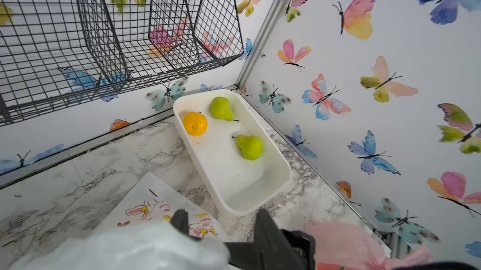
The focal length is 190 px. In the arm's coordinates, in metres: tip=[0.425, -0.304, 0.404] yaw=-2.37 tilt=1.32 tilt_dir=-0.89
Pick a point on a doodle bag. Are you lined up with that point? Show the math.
Doodle bag: at (147, 205)
Spot straight below the gripper: below the picture
Offset right in the picture ≈ -0.040 m
Offset up in the picture ≈ 0.145 m
Picture right, in the arm's axes = (cos(yaw), sin(yaw)) = (cos(-2.37), sin(-2.37)) = (-0.717, -0.697)
Picture up, in the arm's axes = (-sin(yaw), cos(yaw)) = (0.697, -0.717)
Move = offset right · picture right + offset up · picture up = -0.040 · (-0.717, -0.697) + 0.145 · (0.697, -0.717) = (0.130, -0.076) m
Target = tip + move = (0.425, -0.304) + (0.130, -0.076) = (0.555, -0.380) m
Length of the move = √(0.130² + (-0.076)²) = 0.151 m
Lined up (within 0.02 m)? 0.151 ≥ 0.02, so no
